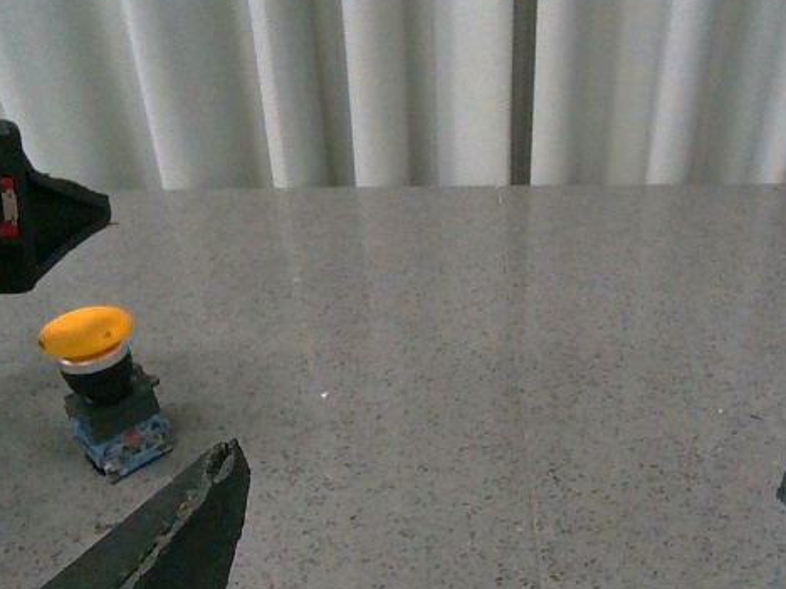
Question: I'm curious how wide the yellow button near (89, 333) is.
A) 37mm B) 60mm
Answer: A) 37mm

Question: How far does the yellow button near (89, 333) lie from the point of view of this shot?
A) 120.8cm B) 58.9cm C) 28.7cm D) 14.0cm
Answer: C) 28.7cm

